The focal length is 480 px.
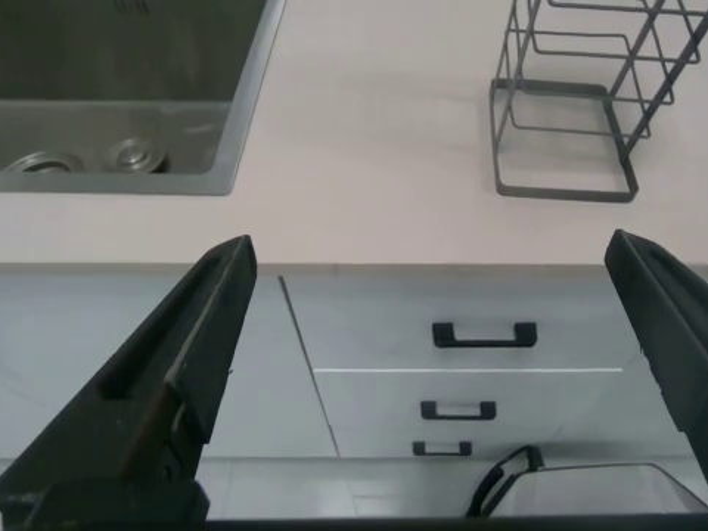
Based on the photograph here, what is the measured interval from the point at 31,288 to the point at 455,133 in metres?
0.41

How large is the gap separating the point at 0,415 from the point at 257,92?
2.126 ft

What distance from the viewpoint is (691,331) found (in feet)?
0.28

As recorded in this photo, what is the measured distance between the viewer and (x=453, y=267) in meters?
0.36

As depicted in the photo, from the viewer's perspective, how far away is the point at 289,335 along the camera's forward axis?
0.50 metres

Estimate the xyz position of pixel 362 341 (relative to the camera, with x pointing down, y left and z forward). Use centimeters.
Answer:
(7.9, -0.8, 50.5)

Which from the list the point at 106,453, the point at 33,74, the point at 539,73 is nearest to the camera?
the point at 106,453

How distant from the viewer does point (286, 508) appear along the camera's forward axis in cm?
95.4

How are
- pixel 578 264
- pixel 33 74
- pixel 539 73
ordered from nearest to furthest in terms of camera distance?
pixel 578 264 < pixel 539 73 < pixel 33 74

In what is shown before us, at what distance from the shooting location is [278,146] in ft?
1.46

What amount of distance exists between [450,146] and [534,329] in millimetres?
194

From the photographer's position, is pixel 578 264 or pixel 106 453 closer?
pixel 106 453

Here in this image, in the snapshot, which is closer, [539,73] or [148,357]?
[148,357]

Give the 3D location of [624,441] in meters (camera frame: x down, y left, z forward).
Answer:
(0.316, -0.484, 0.814)

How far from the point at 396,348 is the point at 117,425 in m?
0.45

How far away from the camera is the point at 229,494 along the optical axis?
0.97 metres

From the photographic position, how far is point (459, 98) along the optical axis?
19.05 inches

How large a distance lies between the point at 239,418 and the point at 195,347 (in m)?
0.69

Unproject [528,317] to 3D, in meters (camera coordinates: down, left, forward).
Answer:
(0.050, -0.166, 0.446)

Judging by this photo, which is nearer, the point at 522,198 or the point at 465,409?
the point at 522,198

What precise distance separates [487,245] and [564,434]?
1.840 ft

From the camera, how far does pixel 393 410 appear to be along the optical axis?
0.68m

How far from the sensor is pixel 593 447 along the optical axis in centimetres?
84.6
